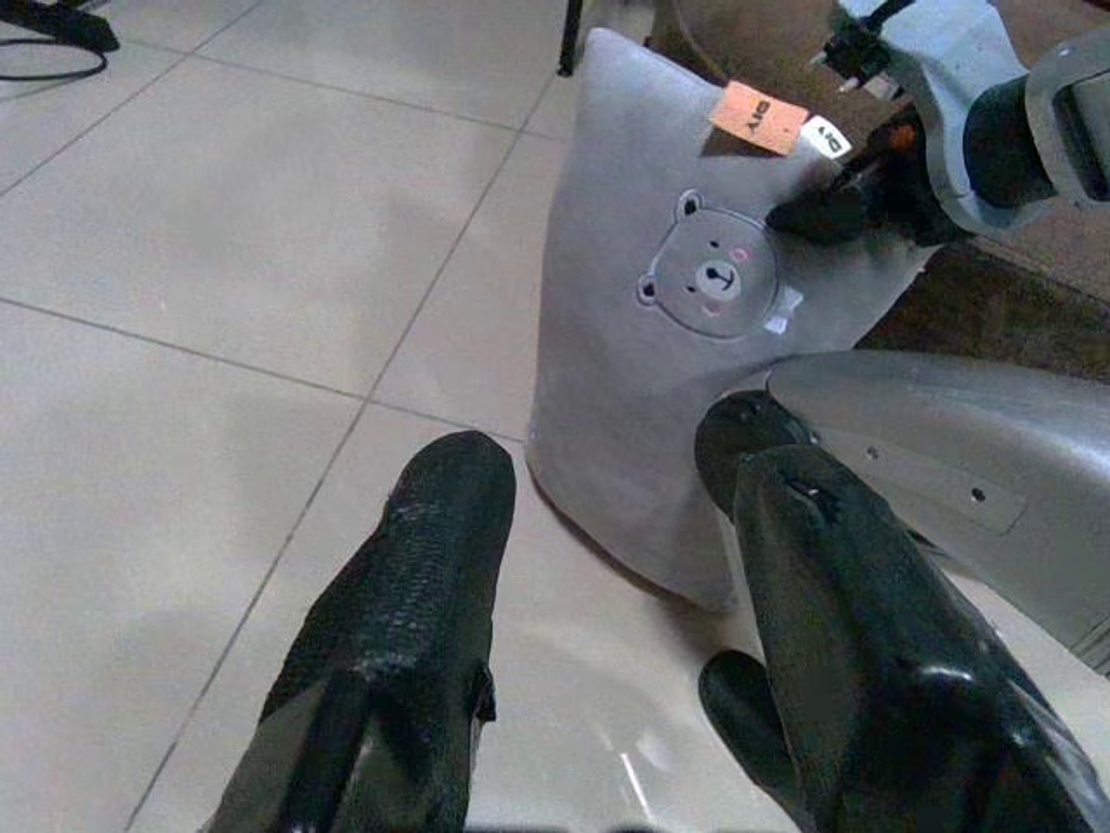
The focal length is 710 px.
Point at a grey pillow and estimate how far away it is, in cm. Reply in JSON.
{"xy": [672, 295], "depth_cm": 42.6}
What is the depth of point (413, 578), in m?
0.07
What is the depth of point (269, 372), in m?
0.75
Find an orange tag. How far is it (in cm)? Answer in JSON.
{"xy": [760, 120], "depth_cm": 39.5}
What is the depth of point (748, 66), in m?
0.49
